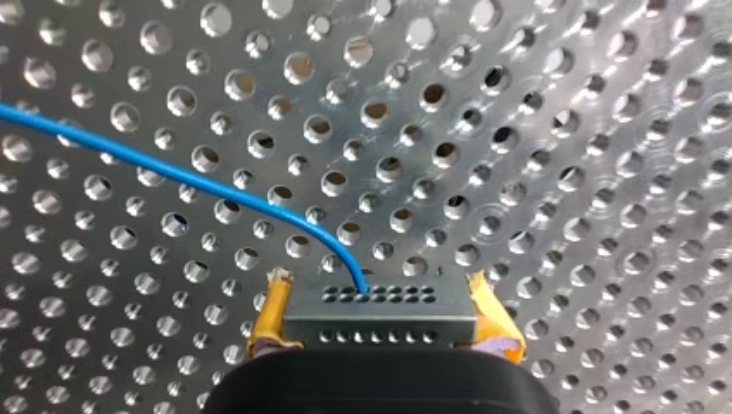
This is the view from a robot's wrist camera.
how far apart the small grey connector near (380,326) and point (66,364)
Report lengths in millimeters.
169 mm
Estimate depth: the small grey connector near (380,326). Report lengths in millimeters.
112 mm
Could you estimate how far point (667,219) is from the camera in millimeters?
189 mm
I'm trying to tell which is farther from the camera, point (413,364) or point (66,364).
point (66,364)
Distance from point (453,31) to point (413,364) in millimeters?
117 mm
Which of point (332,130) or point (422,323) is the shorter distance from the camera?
point (422,323)
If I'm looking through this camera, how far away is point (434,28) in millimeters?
161 mm
